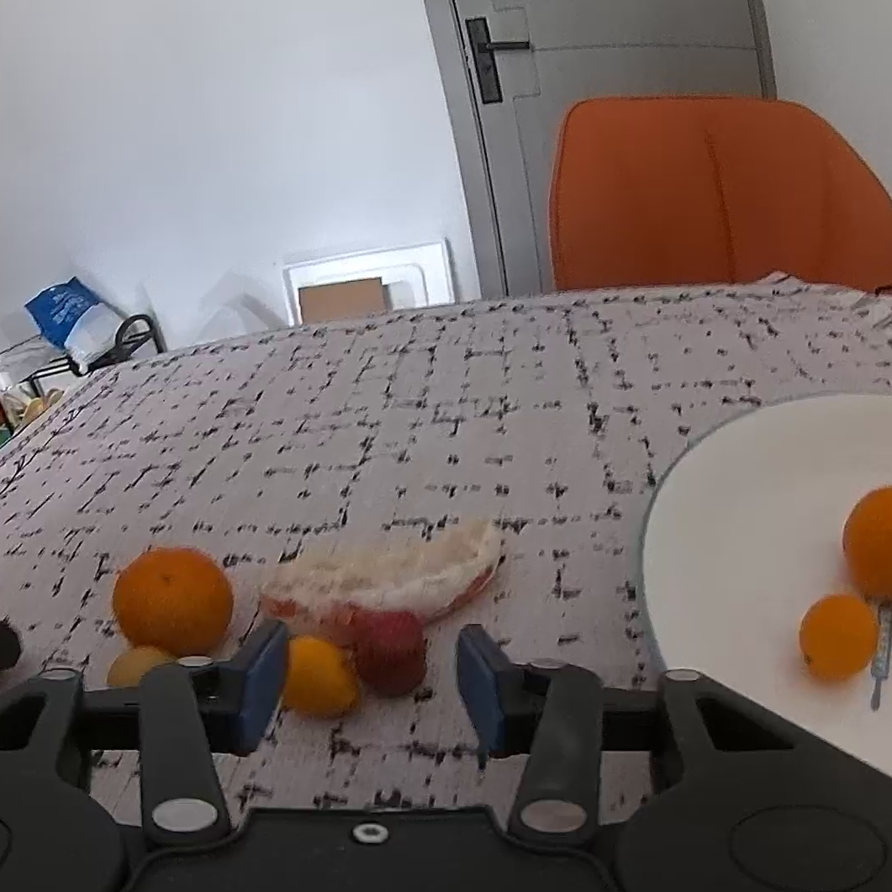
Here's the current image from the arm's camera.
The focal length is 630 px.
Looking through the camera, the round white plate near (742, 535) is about 17.4 centimetres away.
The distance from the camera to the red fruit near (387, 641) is 17.7 centimetres.
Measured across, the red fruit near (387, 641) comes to 2.1 centimetres.
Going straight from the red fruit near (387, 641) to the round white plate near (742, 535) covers 11.7 centimetres.
